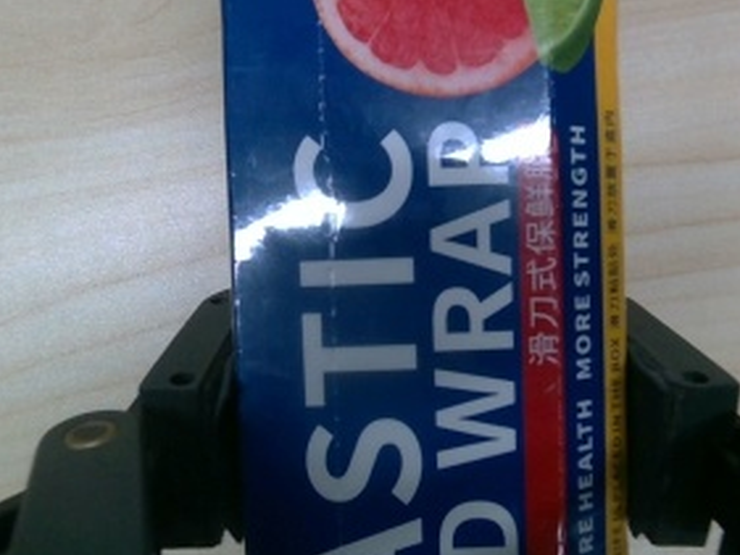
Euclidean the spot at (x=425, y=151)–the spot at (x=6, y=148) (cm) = 9.0
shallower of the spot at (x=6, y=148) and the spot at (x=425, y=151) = spot at (x=425, y=151)
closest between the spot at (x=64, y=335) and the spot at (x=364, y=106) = spot at (x=364, y=106)
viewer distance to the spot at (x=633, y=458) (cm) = 7.6
